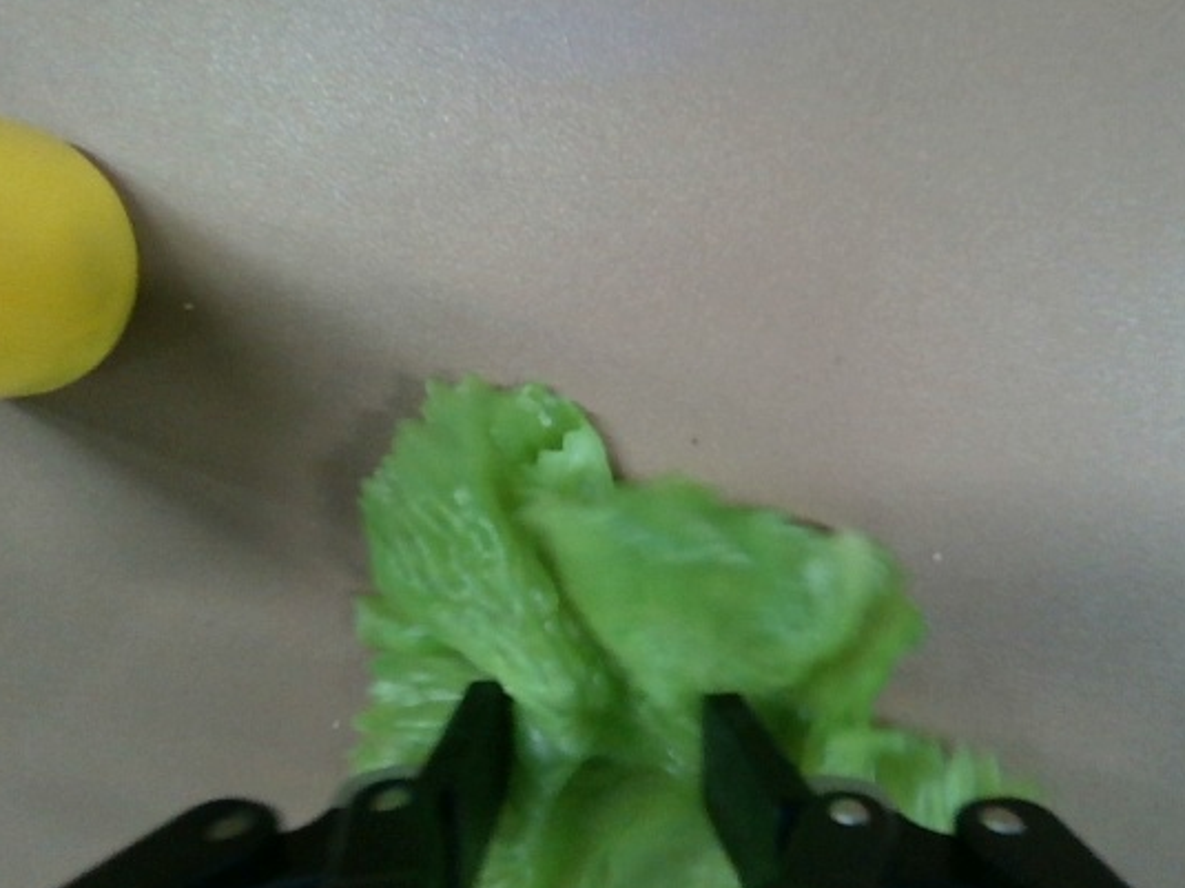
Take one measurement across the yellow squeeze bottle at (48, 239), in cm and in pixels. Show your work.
Real size ≈ 4.4 cm
Edges: (48, 133), (48, 390)
Size in the image = 390 − 133 = 257 px
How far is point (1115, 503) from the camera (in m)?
0.151
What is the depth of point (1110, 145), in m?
0.145
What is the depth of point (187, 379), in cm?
15.5
